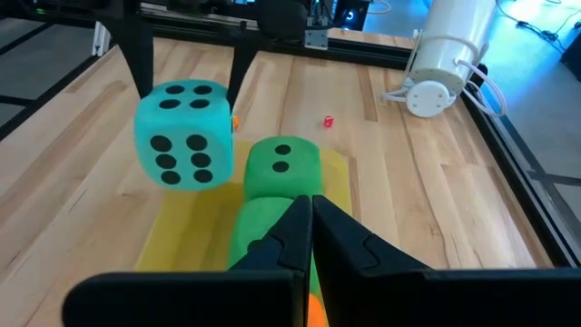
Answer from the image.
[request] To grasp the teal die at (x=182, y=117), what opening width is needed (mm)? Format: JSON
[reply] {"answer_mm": 76}
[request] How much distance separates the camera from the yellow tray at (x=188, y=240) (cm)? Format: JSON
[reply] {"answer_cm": 32.8}
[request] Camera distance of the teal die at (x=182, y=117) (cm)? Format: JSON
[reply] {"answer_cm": 23.5}
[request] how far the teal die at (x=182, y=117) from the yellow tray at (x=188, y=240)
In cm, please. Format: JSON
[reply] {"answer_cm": 15.4}
